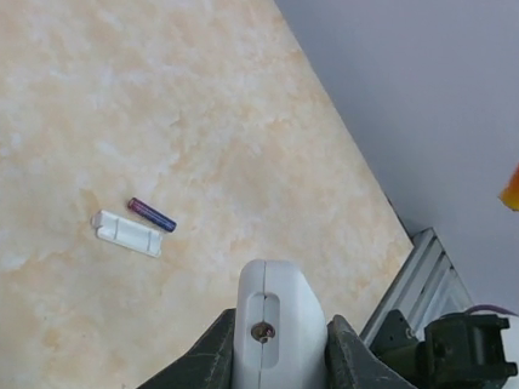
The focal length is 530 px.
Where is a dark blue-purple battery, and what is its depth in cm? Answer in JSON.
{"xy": [135, 205], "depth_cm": 43.0}
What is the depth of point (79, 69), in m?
0.435
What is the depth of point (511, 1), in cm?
63.0
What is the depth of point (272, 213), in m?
0.564
